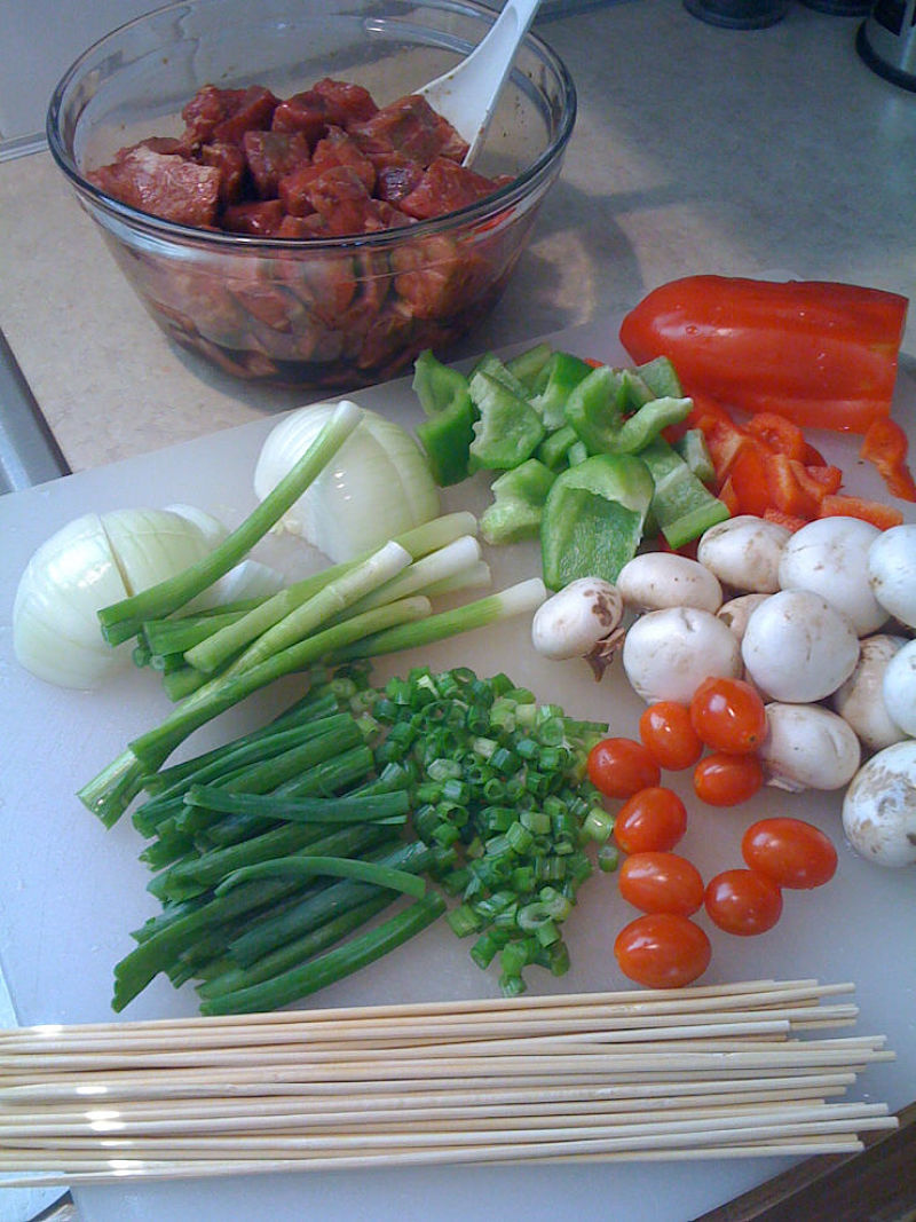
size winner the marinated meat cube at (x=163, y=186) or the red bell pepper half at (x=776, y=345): the red bell pepper half
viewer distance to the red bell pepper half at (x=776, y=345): 61.2 centimeters
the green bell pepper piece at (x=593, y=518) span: 5.5 centimeters
